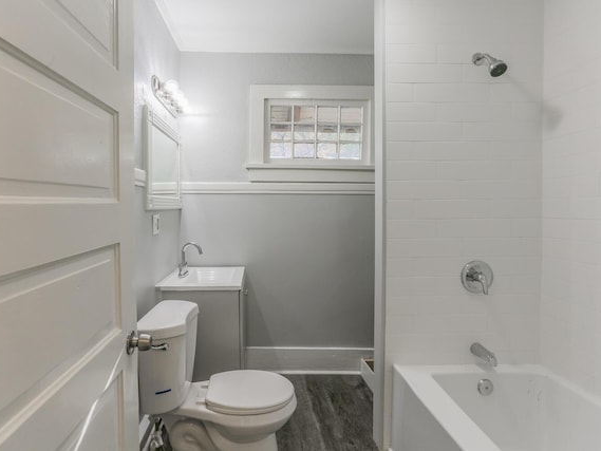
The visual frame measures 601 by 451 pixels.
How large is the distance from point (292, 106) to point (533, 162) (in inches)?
68.3

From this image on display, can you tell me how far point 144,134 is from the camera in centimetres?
182

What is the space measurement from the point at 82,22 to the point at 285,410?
5.07 feet

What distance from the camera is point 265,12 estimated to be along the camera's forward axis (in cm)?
223

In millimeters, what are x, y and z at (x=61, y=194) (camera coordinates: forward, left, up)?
(607, 415, 53)

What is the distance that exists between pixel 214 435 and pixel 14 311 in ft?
4.56

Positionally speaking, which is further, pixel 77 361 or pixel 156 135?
pixel 156 135

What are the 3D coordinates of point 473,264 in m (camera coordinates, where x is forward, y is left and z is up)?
(1.69, -0.81, -0.18)

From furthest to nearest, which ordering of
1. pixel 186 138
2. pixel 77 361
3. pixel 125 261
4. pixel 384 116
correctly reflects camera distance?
pixel 186 138
pixel 384 116
pixel 125 261
pixel 77 361

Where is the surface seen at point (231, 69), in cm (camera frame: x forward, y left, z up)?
(271, 53, 119)

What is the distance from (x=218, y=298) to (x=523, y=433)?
163 cm

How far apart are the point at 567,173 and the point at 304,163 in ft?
5.43

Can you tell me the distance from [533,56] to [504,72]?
0.86 ft

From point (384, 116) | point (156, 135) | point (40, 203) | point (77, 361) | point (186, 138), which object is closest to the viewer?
point (40, 203)

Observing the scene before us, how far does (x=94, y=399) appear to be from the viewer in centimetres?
72

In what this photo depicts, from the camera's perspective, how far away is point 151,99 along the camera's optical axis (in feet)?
6.32

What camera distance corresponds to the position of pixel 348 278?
2.81 meters

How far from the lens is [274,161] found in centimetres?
280

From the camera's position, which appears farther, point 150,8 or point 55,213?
point 150,8

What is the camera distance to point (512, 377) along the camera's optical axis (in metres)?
1.66

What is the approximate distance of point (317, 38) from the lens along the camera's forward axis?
2.56m

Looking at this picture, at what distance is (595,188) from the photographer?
1440mm

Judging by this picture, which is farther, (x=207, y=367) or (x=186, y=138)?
(x=186, y=138)
